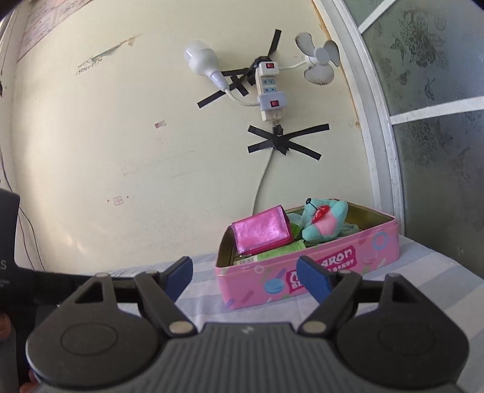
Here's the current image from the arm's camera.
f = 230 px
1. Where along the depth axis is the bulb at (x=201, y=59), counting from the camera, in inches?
18.1
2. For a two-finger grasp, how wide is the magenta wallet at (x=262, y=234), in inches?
2.7
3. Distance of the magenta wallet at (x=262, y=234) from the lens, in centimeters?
38.7
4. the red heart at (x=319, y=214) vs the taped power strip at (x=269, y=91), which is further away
taped power strip
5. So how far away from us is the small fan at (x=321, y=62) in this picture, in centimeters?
39.5
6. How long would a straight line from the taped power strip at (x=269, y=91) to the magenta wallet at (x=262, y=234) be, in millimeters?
367
